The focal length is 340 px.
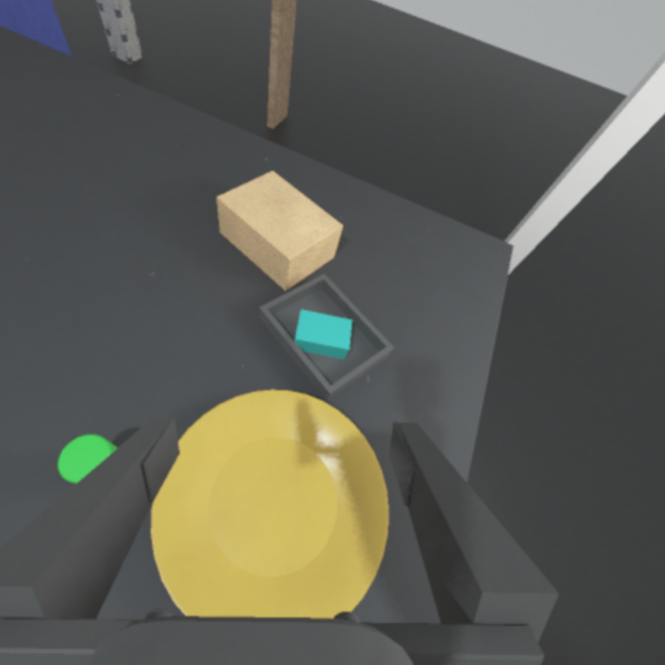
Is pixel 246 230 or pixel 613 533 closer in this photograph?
pixel 246 230

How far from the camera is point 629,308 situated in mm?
1834

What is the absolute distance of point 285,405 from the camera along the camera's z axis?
14.26 inches

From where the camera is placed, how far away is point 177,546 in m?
0.275

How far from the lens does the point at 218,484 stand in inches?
12.53

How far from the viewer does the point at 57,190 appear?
1.564ft

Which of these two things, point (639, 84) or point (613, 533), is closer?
point (639, 84)

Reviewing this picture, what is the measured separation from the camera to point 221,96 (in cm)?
214.1

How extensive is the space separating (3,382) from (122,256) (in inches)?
7.86

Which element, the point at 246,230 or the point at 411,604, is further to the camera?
the point at 246,230

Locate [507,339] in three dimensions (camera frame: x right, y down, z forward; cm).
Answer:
(76.2, 3.7, 155.8)

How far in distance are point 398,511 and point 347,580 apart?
8.4cm

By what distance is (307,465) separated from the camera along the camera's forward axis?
1.135 ft

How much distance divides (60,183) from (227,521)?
529mm

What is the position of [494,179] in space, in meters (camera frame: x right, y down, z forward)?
(0.989, -0.935, 2.239)

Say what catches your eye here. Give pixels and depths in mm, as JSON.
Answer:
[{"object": "cylinder", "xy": [83, 456], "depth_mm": 256}, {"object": "plate", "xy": [270, 511], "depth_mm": 316}, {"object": "block", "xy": [323, 334], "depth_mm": 406}, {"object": "tray", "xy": [328, 304], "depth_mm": 465}, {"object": "box", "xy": [278, 228], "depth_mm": 439}]

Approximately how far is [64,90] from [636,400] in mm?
2116

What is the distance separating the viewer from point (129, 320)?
0.394 meters
